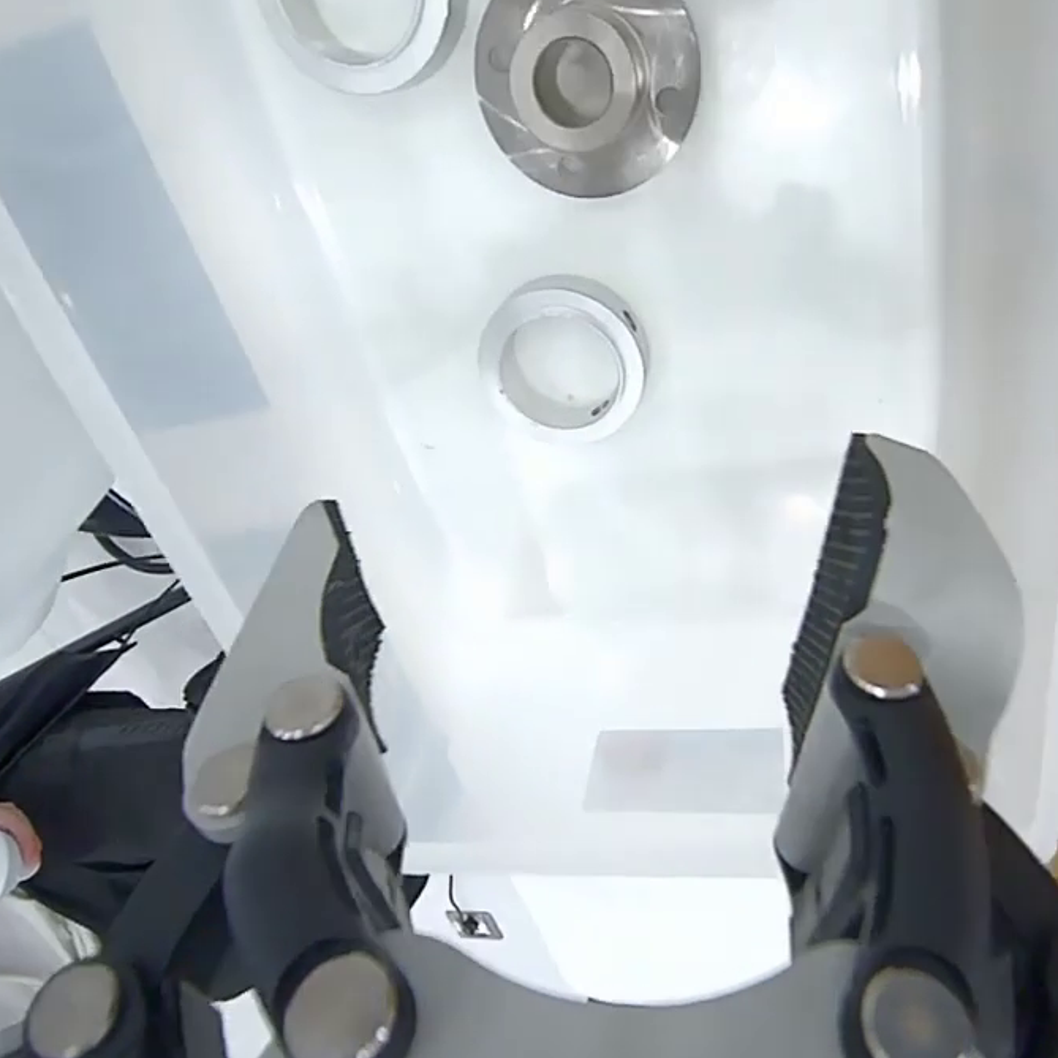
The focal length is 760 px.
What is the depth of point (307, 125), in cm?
20.7
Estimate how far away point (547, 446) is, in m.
0.25
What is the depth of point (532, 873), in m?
0.22
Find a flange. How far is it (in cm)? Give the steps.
Pixel: (647, 52)
Endpoints: (473, 70), (701, 70)
Size in pixels = 701 - 473 = 228 px
True size ≈ 5.5 cm
Depth = focal length · true size / size in pixels = 760 · 5.5 / 228 = 18.3 cm
